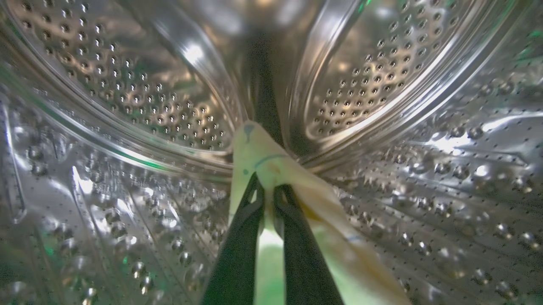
[request] Distance of the spot at pixel <498, 105> from the lens? A rough figure will do.
[reply] Around 155 mm
